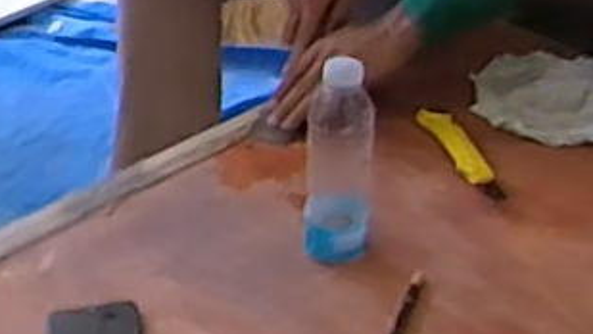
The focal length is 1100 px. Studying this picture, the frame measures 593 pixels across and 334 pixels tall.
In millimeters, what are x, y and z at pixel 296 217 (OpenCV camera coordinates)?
(0, 47, 1009)

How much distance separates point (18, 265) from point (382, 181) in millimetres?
354

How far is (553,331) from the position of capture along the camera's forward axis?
2.937ft

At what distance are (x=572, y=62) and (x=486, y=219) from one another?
32.8 centimetres

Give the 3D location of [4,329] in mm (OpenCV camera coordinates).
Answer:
(-234, 130, 891)

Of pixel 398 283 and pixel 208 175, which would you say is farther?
pixel 208 175

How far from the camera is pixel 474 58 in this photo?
1224 millimetres

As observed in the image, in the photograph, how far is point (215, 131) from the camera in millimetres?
1143

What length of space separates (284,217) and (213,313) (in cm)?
14.4

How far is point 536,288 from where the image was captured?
94.8 centimetres

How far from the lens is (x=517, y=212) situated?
1.01 m

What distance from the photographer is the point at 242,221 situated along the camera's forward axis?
1.02m

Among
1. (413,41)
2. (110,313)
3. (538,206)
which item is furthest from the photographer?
(413,41)

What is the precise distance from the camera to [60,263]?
0.96 meters

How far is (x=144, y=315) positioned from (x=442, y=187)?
31.1 cm

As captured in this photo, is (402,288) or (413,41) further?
(413,41)

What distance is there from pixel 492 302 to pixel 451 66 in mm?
334

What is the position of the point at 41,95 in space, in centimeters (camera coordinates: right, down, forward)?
(-42.6, -12.0, 183.9)

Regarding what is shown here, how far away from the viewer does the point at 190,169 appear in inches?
42.91

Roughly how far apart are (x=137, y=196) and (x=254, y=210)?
0.11 meters

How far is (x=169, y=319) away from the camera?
88.2 centimetres

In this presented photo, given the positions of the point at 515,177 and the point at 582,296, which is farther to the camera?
the point at 515,177

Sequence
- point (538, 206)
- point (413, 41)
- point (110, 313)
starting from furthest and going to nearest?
point (413, 41), point (538, 206), point (110, 313)
